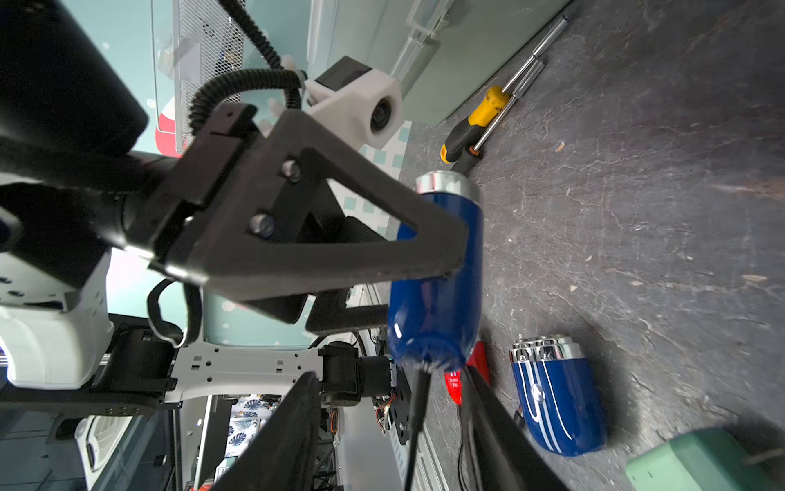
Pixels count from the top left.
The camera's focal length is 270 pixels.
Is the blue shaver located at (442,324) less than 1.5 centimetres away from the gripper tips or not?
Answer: No.
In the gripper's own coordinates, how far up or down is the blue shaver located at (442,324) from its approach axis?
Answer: Up 2.3 centimetres.
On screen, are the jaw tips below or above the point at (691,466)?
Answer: Above.
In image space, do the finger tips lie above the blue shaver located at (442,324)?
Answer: No.
